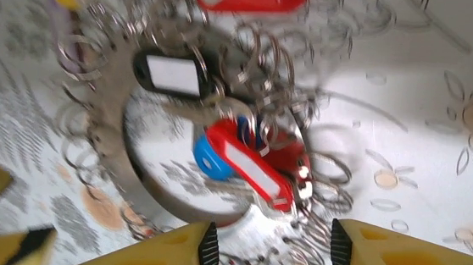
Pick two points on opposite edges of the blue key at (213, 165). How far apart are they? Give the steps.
True size: about 2.4 cm
Edges: (196, 143), (225, 180)
Apparent size = sqrt((225 - 196)^2 + (180 - 143)^2) = 47 px
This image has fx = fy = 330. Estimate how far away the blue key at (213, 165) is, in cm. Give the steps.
Distance from the camera = focal length * true size / apparent size = 330 * 2.4 / 47 = 16.9 cm
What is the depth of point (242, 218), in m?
0.177
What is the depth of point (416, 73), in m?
0.108
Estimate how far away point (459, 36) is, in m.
0.098
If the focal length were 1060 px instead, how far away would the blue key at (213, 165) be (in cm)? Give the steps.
Distance from the camera = focal length * true size / apparent size = 1060 * 2.4 / 47 = 54.1 cm
